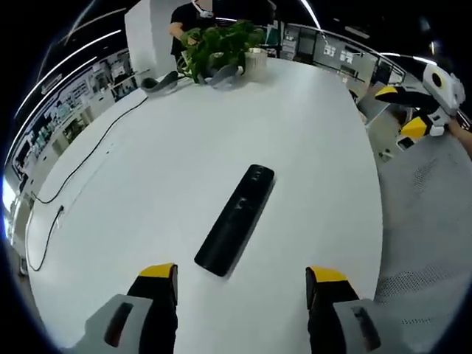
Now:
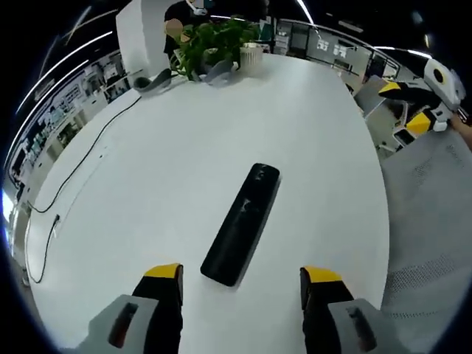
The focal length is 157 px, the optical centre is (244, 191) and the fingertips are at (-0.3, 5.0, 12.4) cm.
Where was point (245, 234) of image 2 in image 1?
[237, 230]
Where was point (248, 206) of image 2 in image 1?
[243, 203]
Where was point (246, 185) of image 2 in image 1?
[242, 184]
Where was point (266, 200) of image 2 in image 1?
[260, 198]
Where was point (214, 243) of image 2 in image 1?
[208, 237]
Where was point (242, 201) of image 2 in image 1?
[236, 200]
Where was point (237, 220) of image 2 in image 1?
[231, 217]
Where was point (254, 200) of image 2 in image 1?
[249, 198]
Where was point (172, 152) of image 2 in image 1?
[175, 152]
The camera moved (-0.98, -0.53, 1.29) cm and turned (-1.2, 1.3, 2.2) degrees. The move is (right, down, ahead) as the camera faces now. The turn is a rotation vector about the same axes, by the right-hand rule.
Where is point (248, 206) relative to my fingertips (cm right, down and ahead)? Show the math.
Same point in image 1: (243, 203)
Lens distortion: small
Corrected for the turn = (243, 203) rotated by (1.2, -1.3, -2.2) degrees = (240, 200)
Shift in x = 240 - 248 = -8 px, too small to triangulate
Estimated depth: about 17.2 cm
Right of the camera = (x - centre x) * depth / focal length = (248 - 244) * 17.2 / 157 = 0.4 cm
Down from the camera = (y - centre y) * depth / focal length = (206 - 191) * 17.2 / 157 = 1.6 cm
From the fingertips = (right, down, depth) - fingertips = (0.4, 1.6, 17.2) - (-0.3, 5.0, 12.4) = (0.7, -3.4, 4.8) cm
Is that point where the fingertips would close? no
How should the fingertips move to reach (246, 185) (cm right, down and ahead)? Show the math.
Same point in image 1: (242, 184)
Lens distortion: small
Corrected for the turn = (242, 184) rotated by (1.2, -1.3, -2.2) degrees = (238, 181)
Shift in x = 238 - 246 = -8 px, too small to triangulate
Estimated depth: about 18.6 cm
Right of the camera = (x - centre x) * depth / focal length = (246 - 244) * 18.6 / 157 = 0.2 cm
Down from the camera = (y - centre y) * depth / focal length = (185 - 191) * 18.6 / 157 = -0.7 cm
From the fingertips = (right, down, depth) - fingertips = (0.2, -0.7, 18.6) - (-0.3, 5.0, 12.4) = (0.5, -5.7, 6.2) cm
Is that point where the fingertips would close? no
